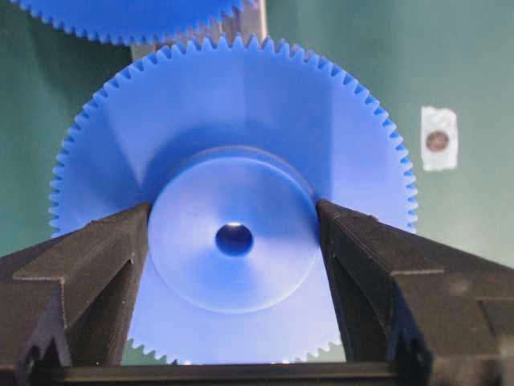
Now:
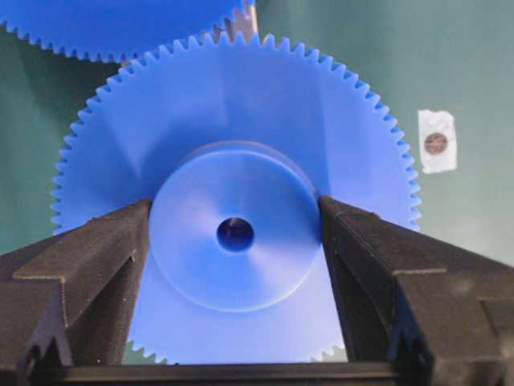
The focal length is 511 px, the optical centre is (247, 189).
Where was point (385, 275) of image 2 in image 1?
on the gripper
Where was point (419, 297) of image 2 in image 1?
on the gripper
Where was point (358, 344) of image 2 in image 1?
on the gripper
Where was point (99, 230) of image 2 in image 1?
on the gripper
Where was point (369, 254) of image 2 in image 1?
on the gripper
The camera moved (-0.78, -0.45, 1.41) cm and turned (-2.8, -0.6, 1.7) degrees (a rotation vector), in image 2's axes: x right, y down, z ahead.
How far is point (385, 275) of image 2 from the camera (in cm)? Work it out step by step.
Match in image 1: it moves with the camera, so can't triangulate
Estimated depth ≈ 10.3 cm
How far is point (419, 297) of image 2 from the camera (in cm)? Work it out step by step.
Match in image 1: it moves with the camera, so can't triangulate
Estimated depth ≈ 9.0 cm
